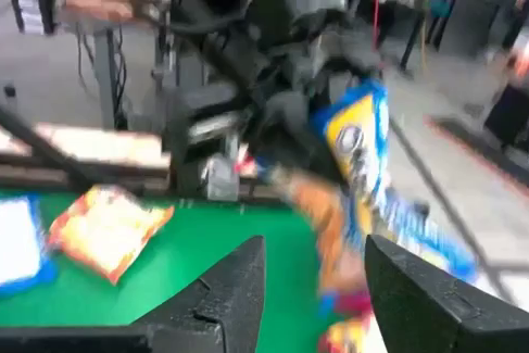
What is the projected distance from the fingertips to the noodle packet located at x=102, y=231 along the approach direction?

Along where the gripper points, the separation between its tips and the noodle packet located at x=102, y=231 is 29.6 cm.

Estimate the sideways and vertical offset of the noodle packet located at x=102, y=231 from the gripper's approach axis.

To line the gripper up with the noodle packet located at x=102, y=231 in its own frame, it should move 24.5 cm to the left and 14.4 cm down.

